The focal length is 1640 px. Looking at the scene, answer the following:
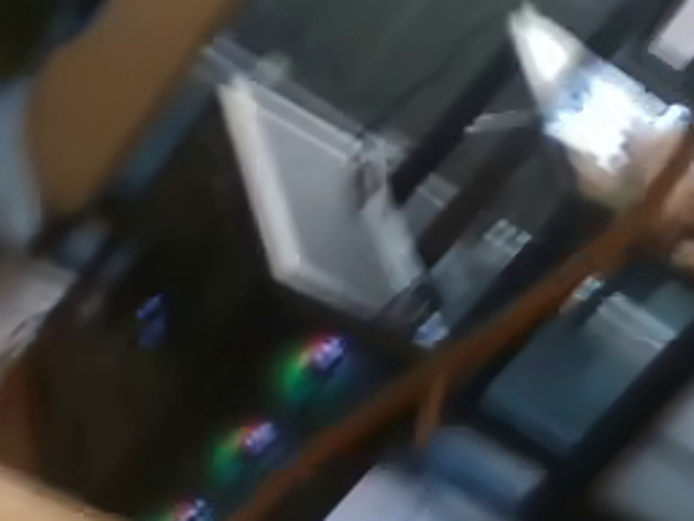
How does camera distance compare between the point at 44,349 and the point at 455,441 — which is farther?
the point at 455,441

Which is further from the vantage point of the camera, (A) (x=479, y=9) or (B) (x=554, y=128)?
(A) (x=479, y=9)

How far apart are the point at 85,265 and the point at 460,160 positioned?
0.613 metres

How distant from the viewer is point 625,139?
2.171 metres

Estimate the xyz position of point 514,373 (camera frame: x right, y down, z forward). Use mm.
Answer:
(308, 210, 3027)

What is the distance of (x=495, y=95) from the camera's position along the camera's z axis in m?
2.460

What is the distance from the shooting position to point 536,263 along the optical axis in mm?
2059

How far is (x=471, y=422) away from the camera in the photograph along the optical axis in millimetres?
3056

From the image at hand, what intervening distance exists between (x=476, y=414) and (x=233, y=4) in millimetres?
1037

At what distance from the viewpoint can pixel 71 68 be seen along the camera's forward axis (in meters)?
2.352

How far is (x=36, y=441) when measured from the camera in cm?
215.8

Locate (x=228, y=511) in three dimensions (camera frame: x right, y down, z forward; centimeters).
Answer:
(-13.9, 29.6, 195.7)

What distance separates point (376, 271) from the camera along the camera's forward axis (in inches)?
77.00

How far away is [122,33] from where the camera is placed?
2.333m

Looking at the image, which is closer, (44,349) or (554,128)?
(554,128)

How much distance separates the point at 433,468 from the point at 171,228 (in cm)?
91.2

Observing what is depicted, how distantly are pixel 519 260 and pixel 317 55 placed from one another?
1161 millimetres

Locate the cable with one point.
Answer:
(679,163)
